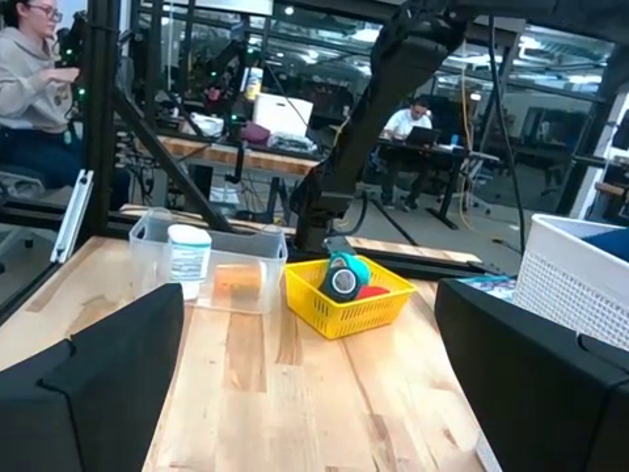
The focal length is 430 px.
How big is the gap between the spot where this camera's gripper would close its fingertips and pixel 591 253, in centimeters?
24.1

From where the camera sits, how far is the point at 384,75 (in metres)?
0.53

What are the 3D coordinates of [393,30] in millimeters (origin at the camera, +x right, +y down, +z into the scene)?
(92, -241, 507)

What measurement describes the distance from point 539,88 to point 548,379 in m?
5.26

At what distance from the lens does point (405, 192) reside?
429.2 cm

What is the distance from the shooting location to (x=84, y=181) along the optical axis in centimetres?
61.1

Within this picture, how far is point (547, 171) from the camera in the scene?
183.65 inches

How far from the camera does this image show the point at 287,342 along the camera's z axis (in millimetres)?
493

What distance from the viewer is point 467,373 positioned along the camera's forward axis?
9.7 centimetres

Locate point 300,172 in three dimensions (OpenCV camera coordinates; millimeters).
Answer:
(-55, -239, 1613)

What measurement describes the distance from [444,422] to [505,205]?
15.703 feet

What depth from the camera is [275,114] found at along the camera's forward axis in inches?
75.97

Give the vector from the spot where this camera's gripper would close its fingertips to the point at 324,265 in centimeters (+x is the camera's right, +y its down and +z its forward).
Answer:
(1.1, 2.3, 48.8)

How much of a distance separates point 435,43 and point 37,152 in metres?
2.14

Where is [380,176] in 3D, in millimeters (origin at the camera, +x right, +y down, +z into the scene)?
(612, -561, 4086)

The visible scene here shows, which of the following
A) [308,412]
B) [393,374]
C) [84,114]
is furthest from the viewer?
[84,114]

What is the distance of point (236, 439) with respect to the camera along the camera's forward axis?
348 mm

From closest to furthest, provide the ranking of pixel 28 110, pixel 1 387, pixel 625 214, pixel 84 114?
pixel 1 387 → pixel 84 114 → pixel 28 110 → pixel 625 214

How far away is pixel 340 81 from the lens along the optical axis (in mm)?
3490

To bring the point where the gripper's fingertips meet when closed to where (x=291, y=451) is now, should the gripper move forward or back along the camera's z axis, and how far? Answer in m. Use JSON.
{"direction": "forward", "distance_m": 0.241}

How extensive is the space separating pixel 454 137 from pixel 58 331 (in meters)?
4.47

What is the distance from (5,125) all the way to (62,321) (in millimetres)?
1993

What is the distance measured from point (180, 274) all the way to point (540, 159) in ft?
16.17

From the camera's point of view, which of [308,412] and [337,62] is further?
[337,62]

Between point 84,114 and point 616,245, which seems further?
point 84,114

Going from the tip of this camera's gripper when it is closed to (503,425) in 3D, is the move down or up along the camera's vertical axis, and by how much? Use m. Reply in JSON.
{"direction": "down", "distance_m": 0.018}
